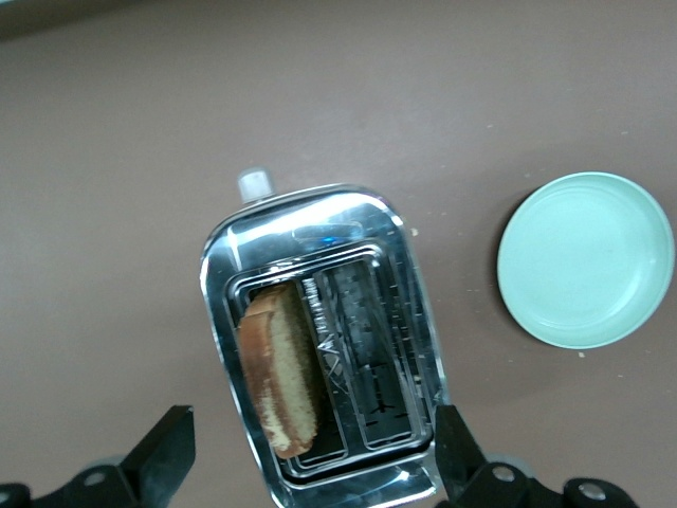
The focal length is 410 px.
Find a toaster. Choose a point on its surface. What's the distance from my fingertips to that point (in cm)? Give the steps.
Where the fingertips would meet: pixel (316, 413), depth ~ 16.4 cm
Toaster: pixel (334, 240), depth ~ 28.0 cm
Ahead = object depth - fingertip depth = 28.0 - 16.4 = 11.6 cm
Right of the fingertips ~ 0.5 cm
Down from the fingertips ~ -7.4 cm
Distance = sqrt(ahead**2 + right**2 + down**2) = sqrt(11.6**2 + 0.5**2 + (-7.4)**2) = 13.8 cm
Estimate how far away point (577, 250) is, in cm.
47.0
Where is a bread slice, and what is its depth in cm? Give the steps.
Location: (278, 359)
Opposite edges: (260, 292), (303, 452)
Size in pixels = sqrt((303 - 260)**2 + (452 - 292)**2) = 166 px
True size ~ 10.8 cm
Distance = focal length * true size / size in pixels = 410 * 10.8 / 166 = 26.7 cm
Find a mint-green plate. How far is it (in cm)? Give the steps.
Location: (586, 253)
Opposite edges: (520, 325), (650, 195)
Size in pixels = sqrt((650 - 520)**2 + (325 - 195)**2) = 184 px
True size ~ 19.9 cm
Distance = focal length * true size / size in pixels = 410 * 19.9 / 184 = 44.3 cm
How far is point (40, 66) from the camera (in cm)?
43.3
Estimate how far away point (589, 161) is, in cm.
46.5
